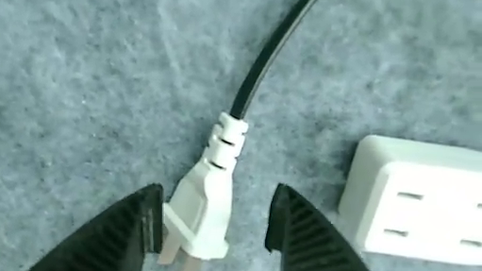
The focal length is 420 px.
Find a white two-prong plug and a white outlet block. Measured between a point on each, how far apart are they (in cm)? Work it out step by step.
White two-prong plug: at (204, 217), depth ≈ 12.2 cm
White outlet block: at (422, 197), depth ≈ 11.3 cm
Gap across the image ≈ 5.8 cm
Depth gap = 12.2 - 11.3 = 0.9 cm
Straight-line distance = √(gap across the image² + depth gap²) = √(5.8² + 0.9²) = 5.9 cm
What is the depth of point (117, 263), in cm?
9.2
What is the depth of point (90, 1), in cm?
11.6
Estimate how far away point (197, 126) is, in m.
0.127
